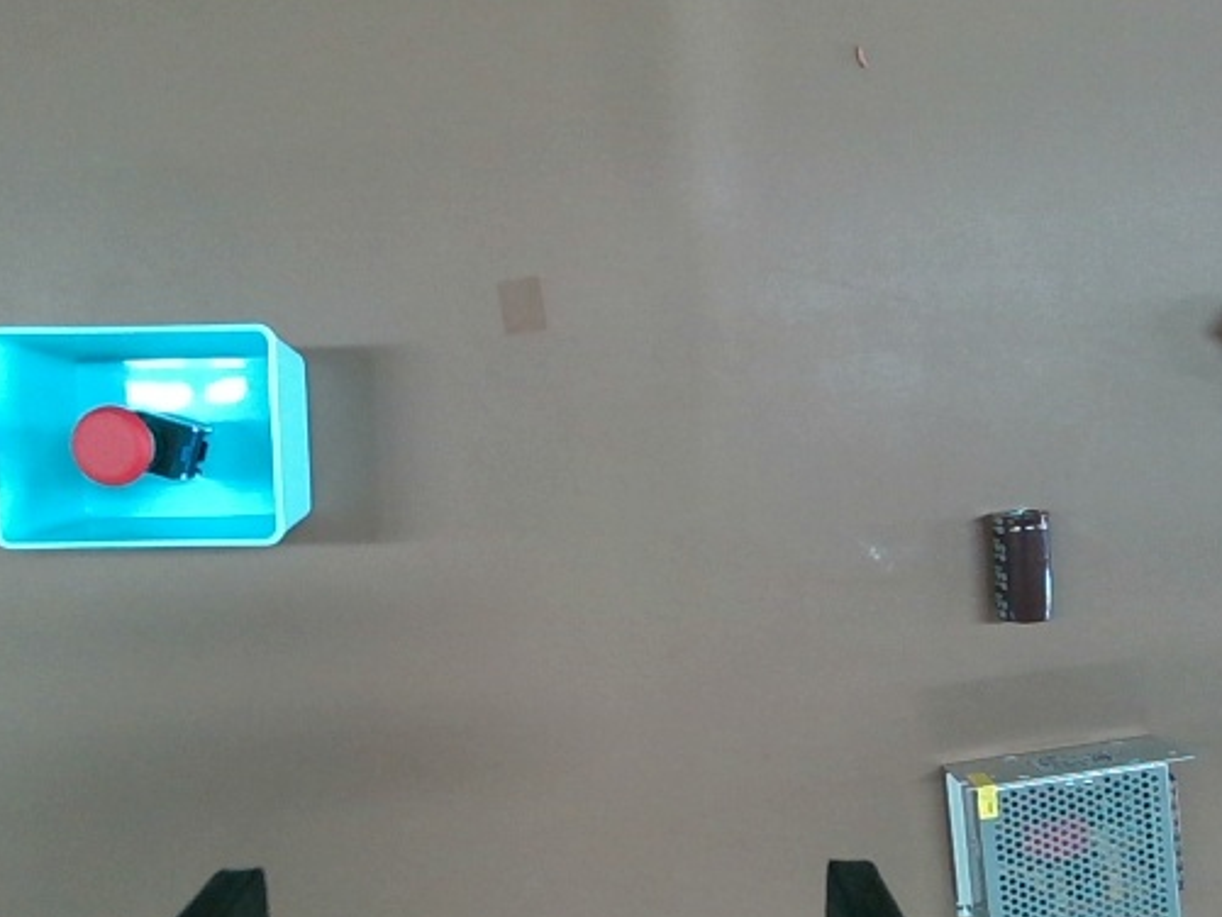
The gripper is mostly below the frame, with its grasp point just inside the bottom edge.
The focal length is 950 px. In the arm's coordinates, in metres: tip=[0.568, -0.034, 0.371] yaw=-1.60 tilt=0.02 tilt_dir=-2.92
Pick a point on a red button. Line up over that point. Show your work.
Red button: at (113, 445)
Going straight down, the gripper lands at: (591, 565)
Offset right in the picture ≈ -0.228 m
Offset up in the picture ≈ 0.075 m
Picture right, in the arm's axes = (cos(yaw), sin(yaw)) = (cos(-1.60), sin(-1.60)) = (-0.029, -1.000)
Picture up, in the arm's axes = (-sin(yaw), cos(yaw)) = (1.000, -0.029)
Move = offset right × picture right + offset up × picture up = -0.228 × (-0.029, -1.000) + 0.075 × (1.000, -0.029) = (0.082, 0.226) m
Goal = tip + move = (0.568, -0.034) + (0.082, 0.226) = (0.650, 0.192) m
Distance to move = √(0.082² + 0.226²) = 0.240 m
Lined up to begin with (within 0.02 m)? 0.240 ≥ 0.02, so no
